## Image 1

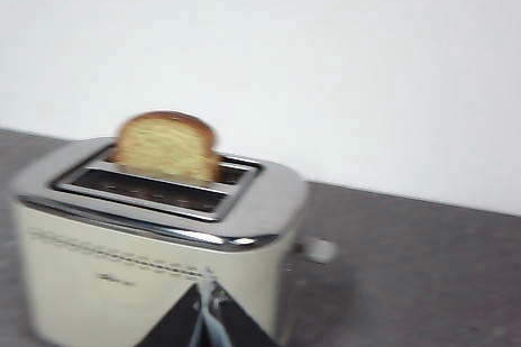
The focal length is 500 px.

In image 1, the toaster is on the left.
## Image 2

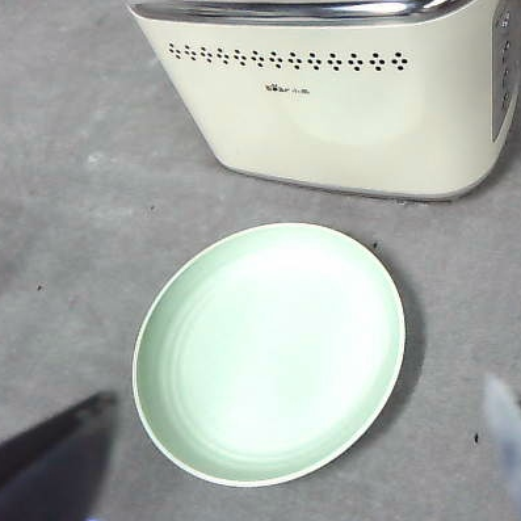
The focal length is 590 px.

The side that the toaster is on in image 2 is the right.
